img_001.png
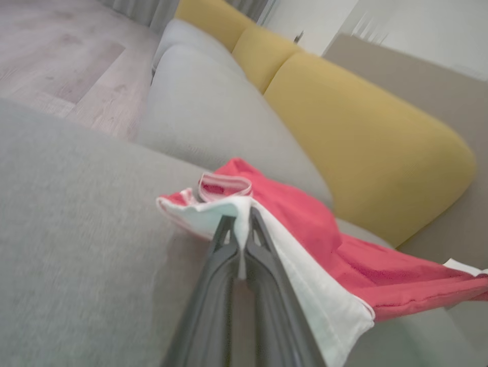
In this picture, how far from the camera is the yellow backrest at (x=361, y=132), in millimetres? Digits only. 833
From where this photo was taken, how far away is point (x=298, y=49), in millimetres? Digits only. 1553
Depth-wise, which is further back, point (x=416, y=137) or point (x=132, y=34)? point (x=132, y=34)
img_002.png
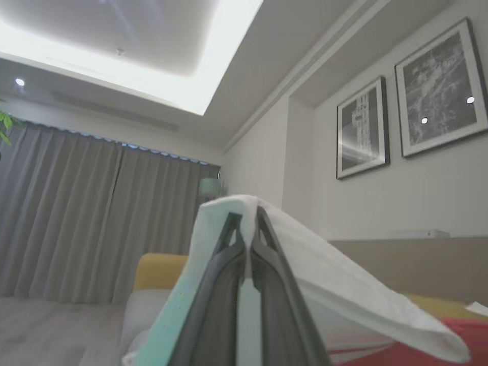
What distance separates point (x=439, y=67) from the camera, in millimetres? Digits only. 1183
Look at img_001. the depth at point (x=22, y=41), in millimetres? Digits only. 1157
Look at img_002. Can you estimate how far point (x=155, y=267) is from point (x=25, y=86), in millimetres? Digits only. 2492
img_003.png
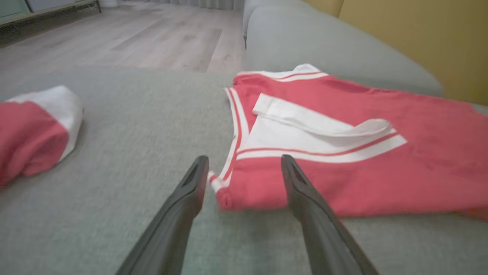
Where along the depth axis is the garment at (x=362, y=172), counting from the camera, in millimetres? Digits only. 152
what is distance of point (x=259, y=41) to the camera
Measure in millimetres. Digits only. 709
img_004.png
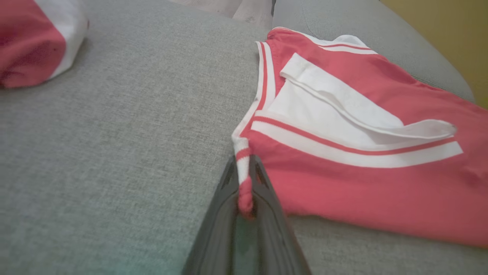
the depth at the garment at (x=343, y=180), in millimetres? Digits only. 111
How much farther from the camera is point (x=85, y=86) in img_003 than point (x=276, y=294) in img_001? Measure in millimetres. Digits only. 178
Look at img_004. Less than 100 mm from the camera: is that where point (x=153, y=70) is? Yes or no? no
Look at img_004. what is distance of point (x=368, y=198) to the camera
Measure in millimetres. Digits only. 106
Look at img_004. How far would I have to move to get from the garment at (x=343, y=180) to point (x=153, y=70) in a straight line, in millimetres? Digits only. 151
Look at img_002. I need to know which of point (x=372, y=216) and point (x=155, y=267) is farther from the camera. point (x=155, y=267)
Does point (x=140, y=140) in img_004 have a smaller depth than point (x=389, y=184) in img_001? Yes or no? yes
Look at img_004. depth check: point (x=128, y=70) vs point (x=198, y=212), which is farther point (x=128, y=70)
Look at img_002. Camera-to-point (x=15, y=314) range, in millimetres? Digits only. 2006
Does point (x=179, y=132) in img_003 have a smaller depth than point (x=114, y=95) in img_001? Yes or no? yes
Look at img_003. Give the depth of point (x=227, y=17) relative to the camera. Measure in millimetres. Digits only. 2486
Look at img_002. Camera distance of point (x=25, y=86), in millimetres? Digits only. 2731
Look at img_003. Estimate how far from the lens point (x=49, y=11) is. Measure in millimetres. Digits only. 1470
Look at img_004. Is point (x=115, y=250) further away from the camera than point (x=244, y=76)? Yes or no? no
